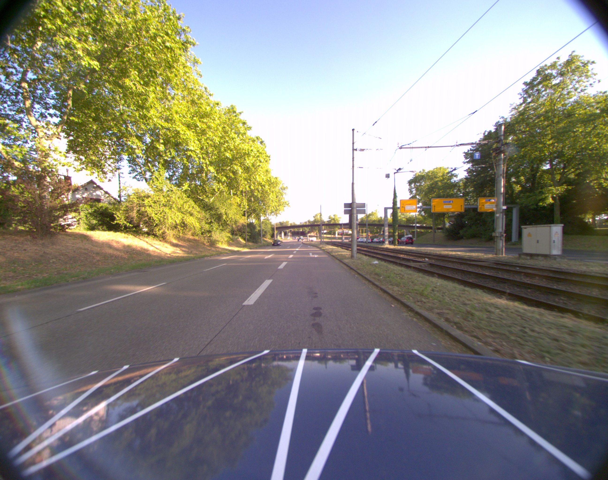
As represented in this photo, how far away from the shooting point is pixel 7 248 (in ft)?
33.8

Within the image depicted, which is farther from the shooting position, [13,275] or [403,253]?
[403,253]

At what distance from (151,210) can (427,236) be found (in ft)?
205

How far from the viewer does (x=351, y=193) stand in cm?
1315

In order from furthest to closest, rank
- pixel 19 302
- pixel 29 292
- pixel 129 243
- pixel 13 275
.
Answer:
pixel 129 243 > pixel 13 275 > pixel 29 292 > pixel 19 302

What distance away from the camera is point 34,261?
33.6 feet

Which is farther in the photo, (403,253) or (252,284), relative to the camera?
(403,253)

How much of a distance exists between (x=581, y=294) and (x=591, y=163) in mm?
30107

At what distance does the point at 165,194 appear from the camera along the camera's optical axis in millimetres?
20023

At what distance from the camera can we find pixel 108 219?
21.7 meters

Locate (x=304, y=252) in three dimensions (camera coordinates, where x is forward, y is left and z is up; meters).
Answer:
(23.86, 0.08, -1.13)

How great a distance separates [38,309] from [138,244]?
14.3 metres

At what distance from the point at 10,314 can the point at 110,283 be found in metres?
3.65

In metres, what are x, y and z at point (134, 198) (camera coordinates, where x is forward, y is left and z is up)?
(17.91, 14.35, 3.67)

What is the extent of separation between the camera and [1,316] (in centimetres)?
512

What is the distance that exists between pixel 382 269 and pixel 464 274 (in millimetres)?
3171

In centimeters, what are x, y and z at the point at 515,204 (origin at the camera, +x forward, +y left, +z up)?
(3041, -3002, 536)

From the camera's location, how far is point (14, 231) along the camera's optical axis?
12253mm

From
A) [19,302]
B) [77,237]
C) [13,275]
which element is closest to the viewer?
[19,302]

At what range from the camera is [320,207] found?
43.4 metres

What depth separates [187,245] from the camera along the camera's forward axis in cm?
2366

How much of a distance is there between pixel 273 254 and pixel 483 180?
38.4 meters
